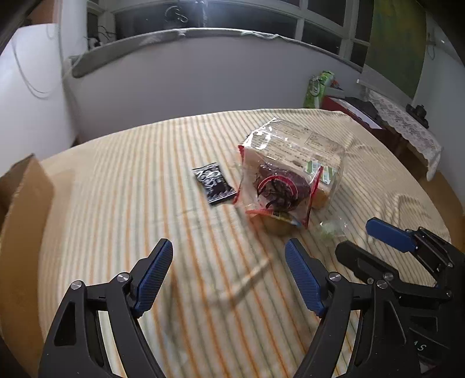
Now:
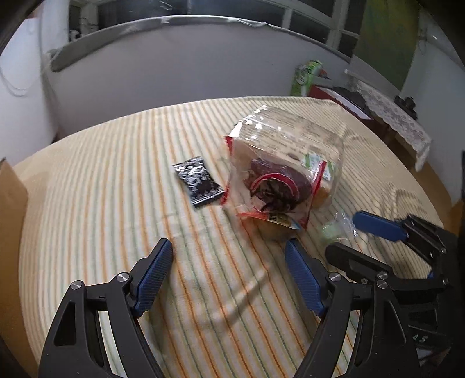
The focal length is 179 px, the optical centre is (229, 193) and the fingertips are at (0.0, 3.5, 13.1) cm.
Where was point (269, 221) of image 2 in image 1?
[273, 217]
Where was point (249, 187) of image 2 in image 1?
[256, 187]
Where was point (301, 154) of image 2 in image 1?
[304, 161]
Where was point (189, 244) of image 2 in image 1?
[205, 234]
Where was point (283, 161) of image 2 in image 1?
[287, 167]
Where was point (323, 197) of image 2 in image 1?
[322, 199]
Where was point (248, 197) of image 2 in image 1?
[256, 196]
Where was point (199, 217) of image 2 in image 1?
[214, 213]
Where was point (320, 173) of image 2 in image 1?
[318, 176]
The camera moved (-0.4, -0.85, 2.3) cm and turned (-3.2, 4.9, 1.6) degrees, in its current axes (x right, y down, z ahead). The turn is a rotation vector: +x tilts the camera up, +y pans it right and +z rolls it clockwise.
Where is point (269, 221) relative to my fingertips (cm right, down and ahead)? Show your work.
Same point in image 1: (273, 217)
Lens distortion: small
Without the rotation = (273, 217) rotated by (3.2, -4.9, -1.6) degrees = (257, 206)
Parallax in y = 206 - 221 = -15 px
Pixels from centre = 206 - 193 = 13 px
Depth = (focal length * move down - pixels from centre * move ahead) / parallax = (179 * (-0.85) - 13 * 2.3) / (-15) = (-152.15 - 29.9) / (-15) = -182.05 / (-15) = 12.1 cm
Right of the camera = (x - centre x) * depth / focal length = (269 - 229) * 12.1 / 179 = 2.7 cm
Down from the camera = (y - centre y) * depth / focal length = (221 - 193) * 12.1 / 179 = 1.9 cm
Offset = (right, down, depth) - fingertips = (2.7, 1.9, 12.1) - (0.0, 3.5, 13.1) = (2.7, -1.6, -1.0) cm
Is that point where the fingertips would close? maybe
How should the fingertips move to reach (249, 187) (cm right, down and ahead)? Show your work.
Same point in image 1: (256, 187)
Lens distortion: small
Without the rotation = (256, 187) rotated by (3.2, -4.9, -1.6) degrees = (240, 177)
Parallax in y = 177 - 187 = -10 px
Pixels from centre = 177 - 193 = -16 px
Depth = (focal length * move down - pixels from centre * move ahead) / parallax = (179 * (-0.85) - (-16) * 2.3) / (-10) = (-152.15 - (-36.8)) / (-10) = -115.35 / (-10) = 11.5 cm
Right of the camera = (x - centre x) * depth / focal length = (249 - 229) * 11.5 / 179 = 1.3 cm
Down from the camera = (y - centre y) * depth / focal length = (187 - 193) * 11.5 / 179 = -0.4 cm
Offset = (right, down, depth) - fingertips = (1.3, -0.4, 11.5) - (0.0, 3.5, 13.1) = (1.3, -3.9, -1.6) cm
Is that point where the fingertips would close? no
